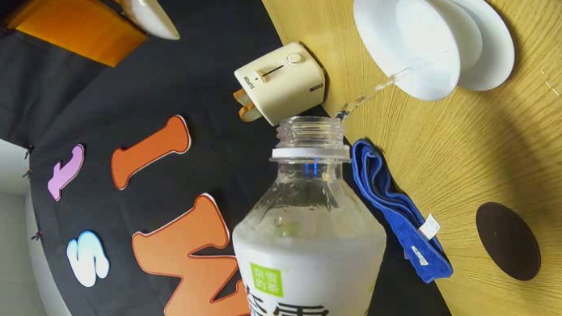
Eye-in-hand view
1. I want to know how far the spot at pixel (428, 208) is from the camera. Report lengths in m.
0.323m
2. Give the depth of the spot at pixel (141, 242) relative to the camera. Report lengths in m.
0.601m
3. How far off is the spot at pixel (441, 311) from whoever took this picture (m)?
0.393m
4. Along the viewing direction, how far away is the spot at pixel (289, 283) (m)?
0.069m
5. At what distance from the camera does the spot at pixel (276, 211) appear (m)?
0.084m
